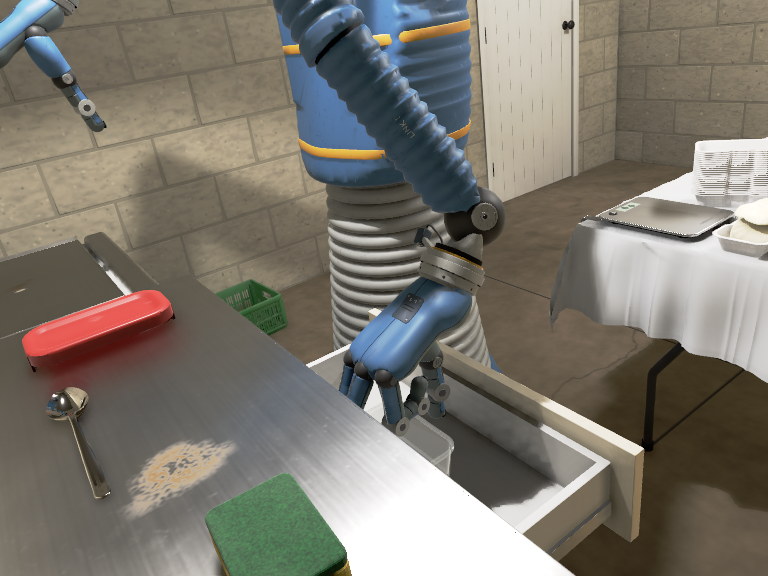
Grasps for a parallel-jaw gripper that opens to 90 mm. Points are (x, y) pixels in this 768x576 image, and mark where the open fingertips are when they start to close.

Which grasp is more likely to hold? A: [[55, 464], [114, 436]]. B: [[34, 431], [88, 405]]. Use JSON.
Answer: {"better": "A", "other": "misses"}

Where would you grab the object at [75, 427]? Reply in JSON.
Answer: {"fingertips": [[66, 454], [101, 438]]}

